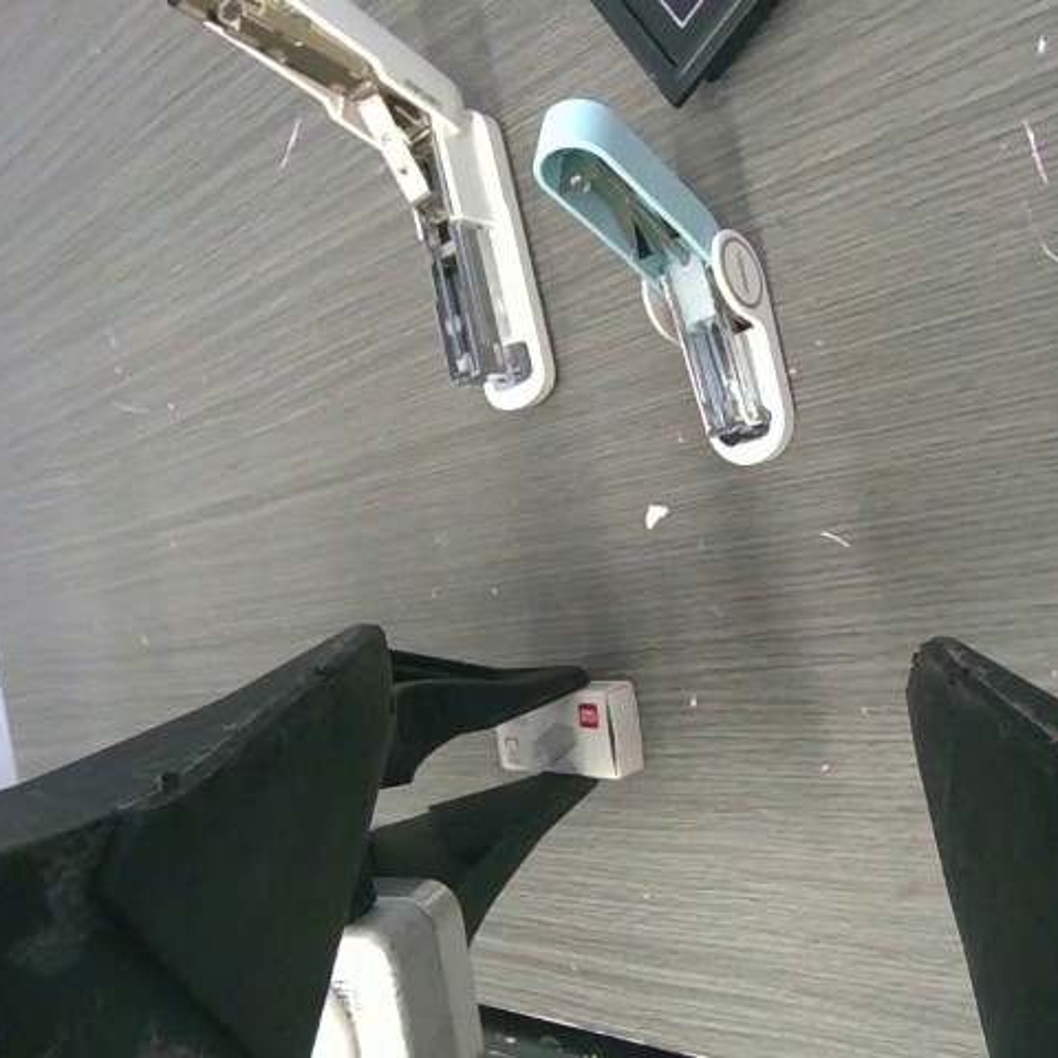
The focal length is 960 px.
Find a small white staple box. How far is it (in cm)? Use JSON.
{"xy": [578, 737], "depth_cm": 32.9}
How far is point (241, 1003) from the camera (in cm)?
9.7
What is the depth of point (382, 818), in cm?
42.4
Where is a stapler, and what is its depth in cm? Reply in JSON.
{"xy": [605, 175], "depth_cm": 24.4}
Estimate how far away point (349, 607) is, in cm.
41.9
